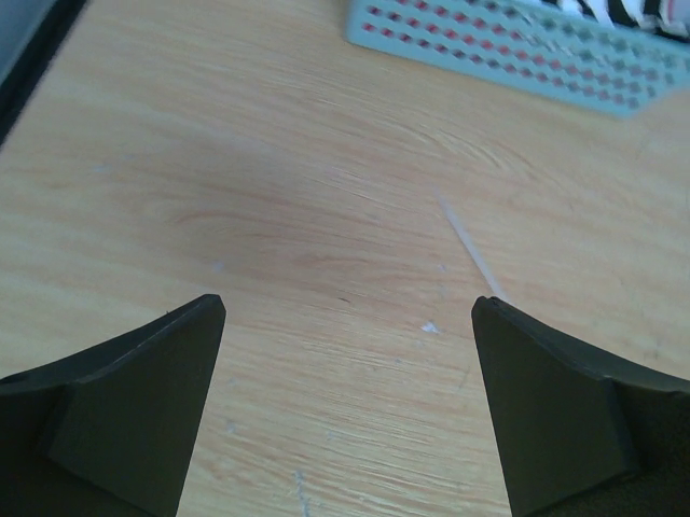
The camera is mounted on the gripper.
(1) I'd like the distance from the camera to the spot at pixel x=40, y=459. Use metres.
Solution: About 0.063 m.
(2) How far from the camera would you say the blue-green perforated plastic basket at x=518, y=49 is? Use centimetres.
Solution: About 31.5 cm.
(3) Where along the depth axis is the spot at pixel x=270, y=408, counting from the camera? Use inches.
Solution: About 9.5 in.
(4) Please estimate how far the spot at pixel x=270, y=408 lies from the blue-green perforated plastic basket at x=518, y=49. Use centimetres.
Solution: About 30.9 cm.
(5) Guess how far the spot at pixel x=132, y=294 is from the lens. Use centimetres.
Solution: About 24.3 cm.
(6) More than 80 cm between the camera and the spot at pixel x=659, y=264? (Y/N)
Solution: N.
